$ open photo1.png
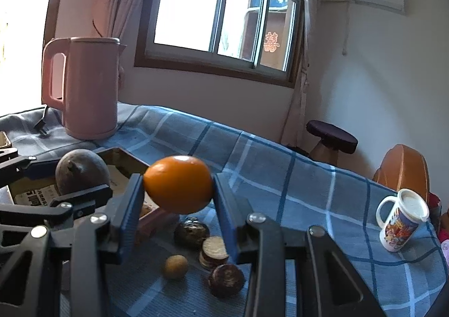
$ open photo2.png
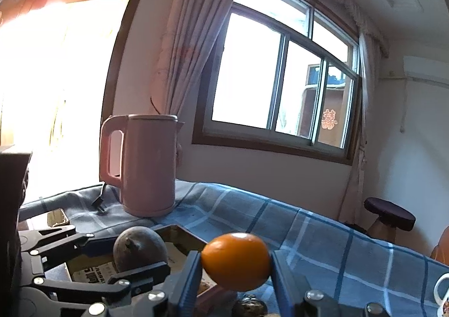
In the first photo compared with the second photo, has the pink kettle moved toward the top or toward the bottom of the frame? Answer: toward the top
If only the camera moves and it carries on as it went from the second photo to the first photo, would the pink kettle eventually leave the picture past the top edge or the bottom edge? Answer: the top edge
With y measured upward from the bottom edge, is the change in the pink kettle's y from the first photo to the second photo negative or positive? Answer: negative
